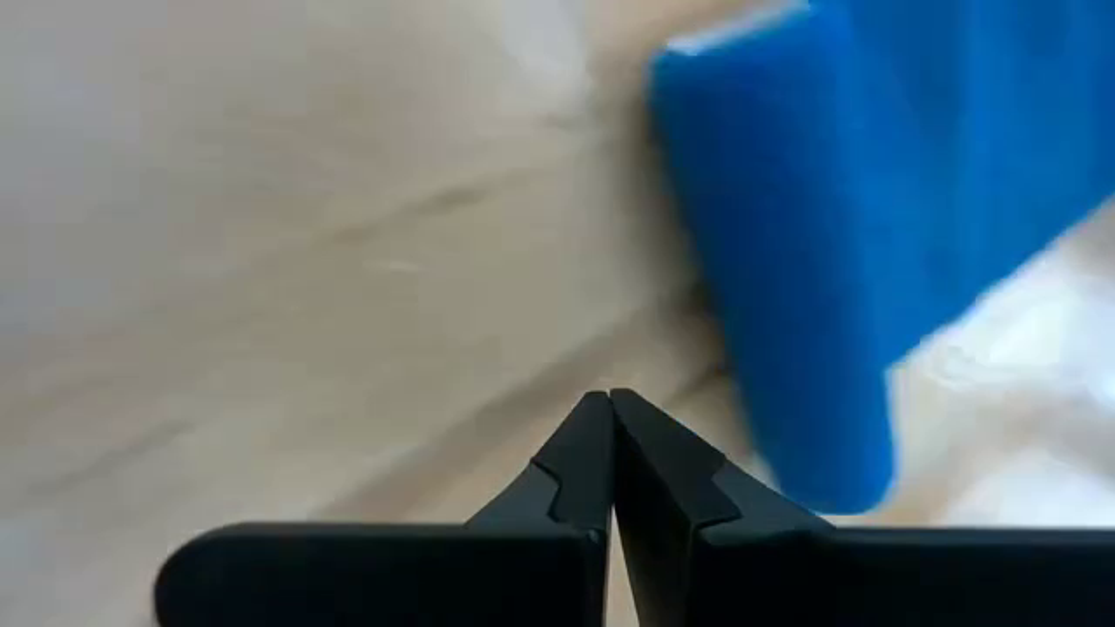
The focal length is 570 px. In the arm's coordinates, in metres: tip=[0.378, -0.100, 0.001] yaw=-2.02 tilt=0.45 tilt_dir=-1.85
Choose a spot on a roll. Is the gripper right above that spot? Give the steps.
Roll: at (786, 227)
Going straight down, the gripper lands at: (580, 390)
Gap right in the image ≈ 0.035 m
Gap up in the image ≈ 0.035 m
Image right, in the arm's axes = (cos(yaw), sin(yaw)) = (cos(-2.02), sin(-2.02)) = (-0.434, -0.901)
Image up, in the arm's axes = (-sin(yaw), cos(yaw)) = (0.901, -0.434)
Move = gap right · image right + gap up · image up = 0.035 · (-0.434, -0.901) + 0.035 · (0.901, -0.434) = (0.016, -0.047) m
New position = tip + move = (0.378, -0.100) + (0.016, -0.047) = (0.394, -0.147) m
Distance to move = √(0.016² + (-0.047)²) = 0.050 m
Lined up (within 0.02 m)? 0.050 ≥ 0.02, so no
